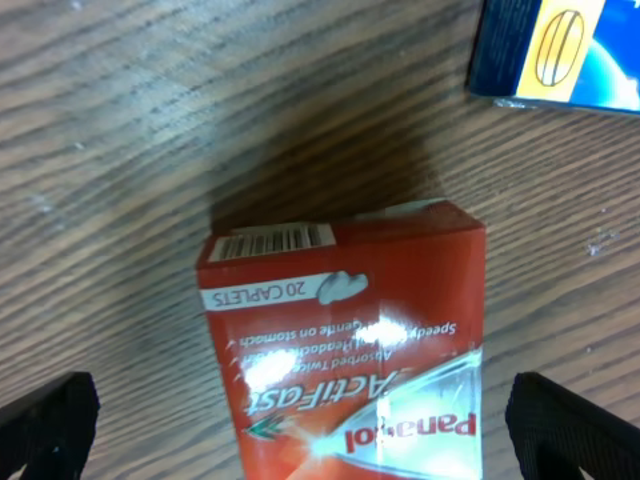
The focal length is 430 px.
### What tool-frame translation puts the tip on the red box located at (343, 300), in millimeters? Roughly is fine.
right by 11 millimeters / up by 14 millimeters / forward by 17 millimeters

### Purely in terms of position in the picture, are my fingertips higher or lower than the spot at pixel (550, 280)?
lower

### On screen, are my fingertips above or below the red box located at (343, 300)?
below

